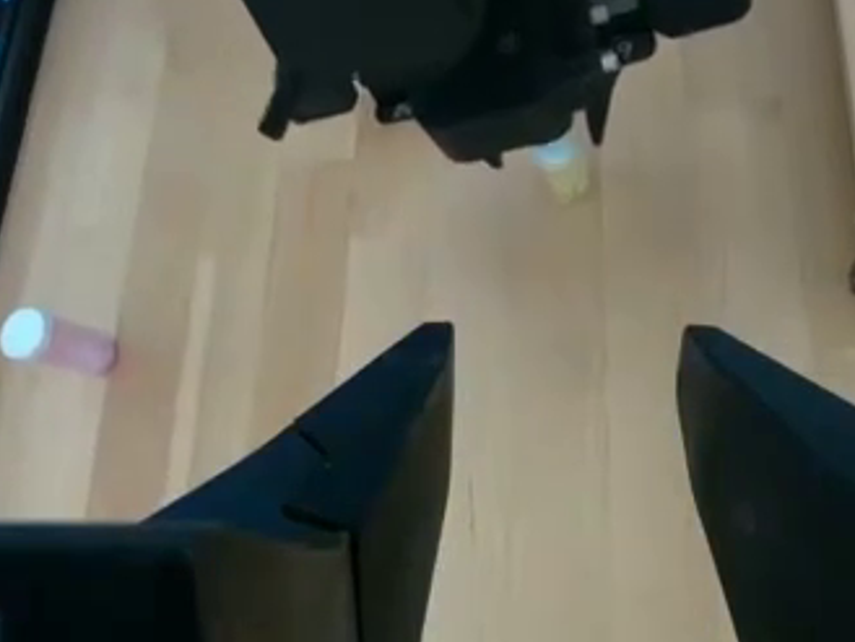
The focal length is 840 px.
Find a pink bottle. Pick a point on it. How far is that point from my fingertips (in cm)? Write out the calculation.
Where the fingertips would meet: at (571, 371), depth: about 11.0 cm
Pink bottle: at (50, 341), depth: about 43.0 cm
Forward = object depth - fingertip depth = 43.0 - 11.0 = 32.0 cm
Right of the fingertips: about -23.8 cm
Down from the fingertips: about 4.1 cm
Distance = sqrt(forward^2 + right^2 + down^2) = sqrt(32.0^2 + (-23.8)^2 + 4.1^2) = 40.1 cm
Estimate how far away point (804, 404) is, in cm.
8.2
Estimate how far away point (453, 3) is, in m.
0.206
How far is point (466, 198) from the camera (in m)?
0.460
